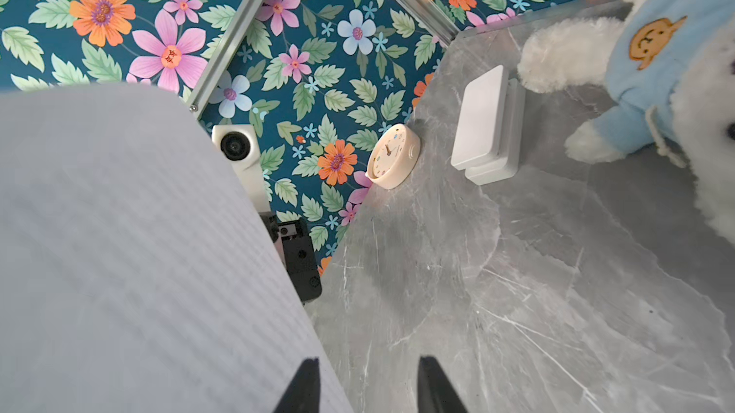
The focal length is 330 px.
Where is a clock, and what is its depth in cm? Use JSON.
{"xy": [394, 155], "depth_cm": 64.4}
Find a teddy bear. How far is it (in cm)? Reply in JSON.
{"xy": [703, 66], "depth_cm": 20.3}
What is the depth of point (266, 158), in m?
0.727
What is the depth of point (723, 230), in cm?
22.3
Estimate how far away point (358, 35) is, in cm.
73.2
